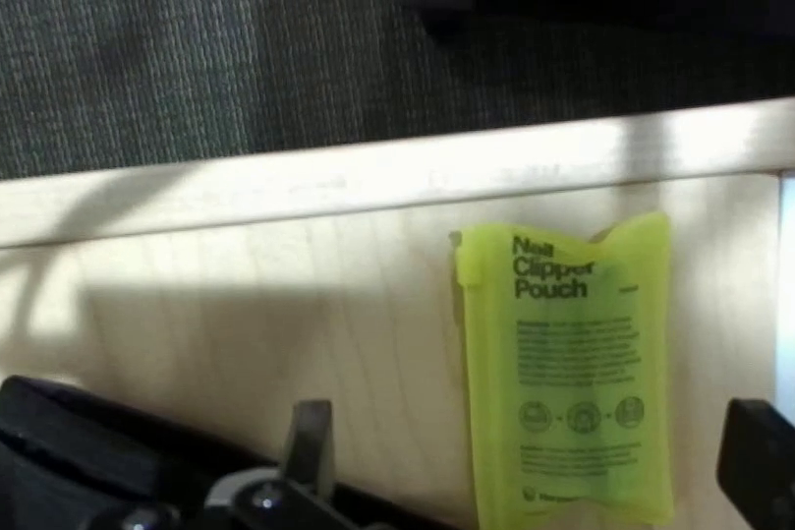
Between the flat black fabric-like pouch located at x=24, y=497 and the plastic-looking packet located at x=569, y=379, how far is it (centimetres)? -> 15.3 cm
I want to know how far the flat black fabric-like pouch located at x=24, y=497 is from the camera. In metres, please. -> 0.195 m
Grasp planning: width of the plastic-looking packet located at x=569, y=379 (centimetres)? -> 5.8 cm
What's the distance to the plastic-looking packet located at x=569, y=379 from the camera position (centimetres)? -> 20.2 cm
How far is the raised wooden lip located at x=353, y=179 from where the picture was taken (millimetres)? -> 204 mm
